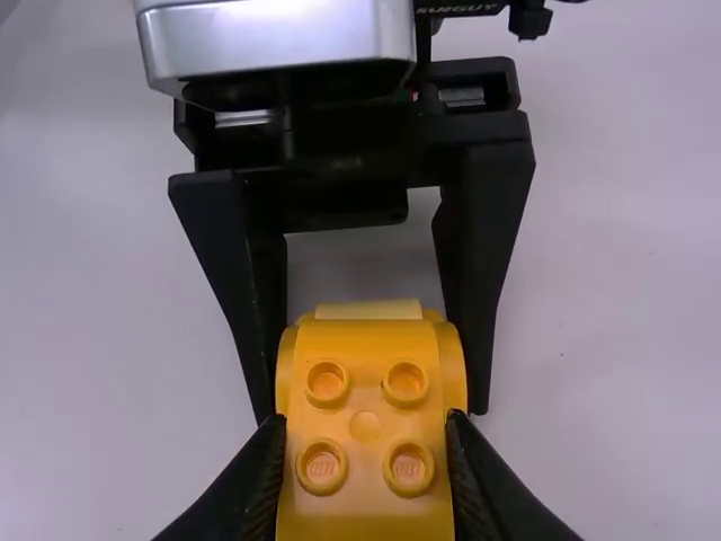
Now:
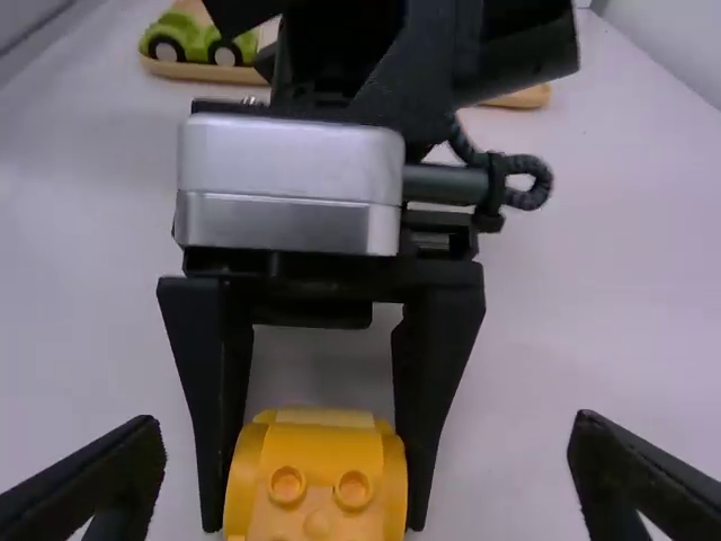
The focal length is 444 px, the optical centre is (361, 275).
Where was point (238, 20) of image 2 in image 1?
moved
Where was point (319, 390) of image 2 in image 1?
[363, 293]
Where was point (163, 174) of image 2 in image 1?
[167, 103]
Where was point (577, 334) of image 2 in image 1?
[641, 197]
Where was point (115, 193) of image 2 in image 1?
[123, 131]
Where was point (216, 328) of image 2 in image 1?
[238, 228]
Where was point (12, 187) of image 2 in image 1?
[22, 143]
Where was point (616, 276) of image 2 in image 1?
[683, 128]
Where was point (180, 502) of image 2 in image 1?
[241, 416]
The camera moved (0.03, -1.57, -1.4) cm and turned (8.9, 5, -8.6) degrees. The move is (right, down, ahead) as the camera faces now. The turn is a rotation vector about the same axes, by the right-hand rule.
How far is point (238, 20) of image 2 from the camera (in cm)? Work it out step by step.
In image 1: it moved, so can't triangulate
Depth ≈ 16.4 cm
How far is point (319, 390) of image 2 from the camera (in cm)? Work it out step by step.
In image 1: (363, 293)
Lens distortion: small
With the camera's turn undone = (363, 293) rotated by (-8.9, -5, 8.6) degrees = (316, 360)
Shift in y = 360 - 390 = -30 px
Pixels from centre = 360 - 275 = 85 px
Depth = (focal length * move down - pixels from centre * move ahead) / shift = (444 * (-1.57) - 85 * (-1.4)) / (-30) = (-697.08 - (-119)) / (-30) = -578.08 / (-30) = 19.3 cm
